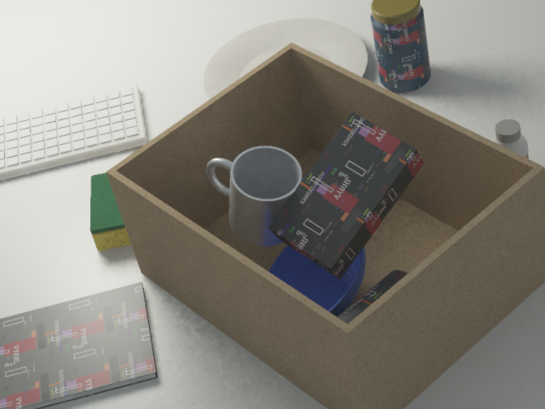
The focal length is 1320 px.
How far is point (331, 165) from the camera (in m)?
1.490
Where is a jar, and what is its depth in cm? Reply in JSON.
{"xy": [400, 44], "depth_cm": 176.0}
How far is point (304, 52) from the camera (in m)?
1.641
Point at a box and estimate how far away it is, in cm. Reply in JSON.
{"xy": [347, 194], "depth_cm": 147.2}
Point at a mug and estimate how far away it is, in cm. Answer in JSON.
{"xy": [260, 181], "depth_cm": 157.8}
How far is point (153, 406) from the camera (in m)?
1.487
